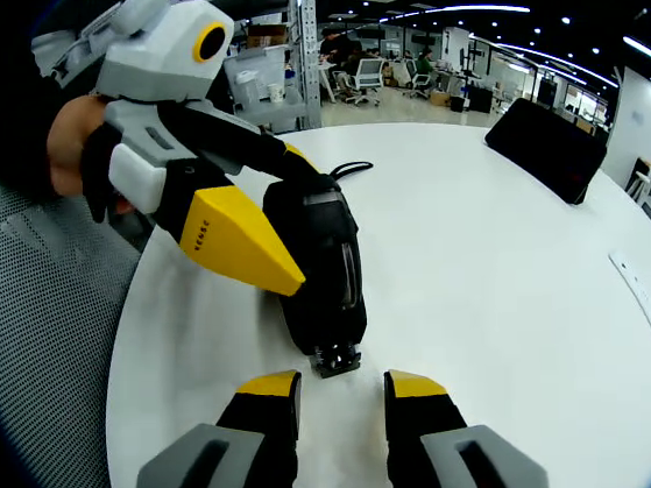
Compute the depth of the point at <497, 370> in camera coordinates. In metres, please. approx. 0.116 m
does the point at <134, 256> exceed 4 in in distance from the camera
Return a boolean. true
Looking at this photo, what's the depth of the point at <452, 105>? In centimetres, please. approx. 317.8 cm
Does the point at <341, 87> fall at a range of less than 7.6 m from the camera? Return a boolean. true
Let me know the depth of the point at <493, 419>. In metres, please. approx. 0.093 m
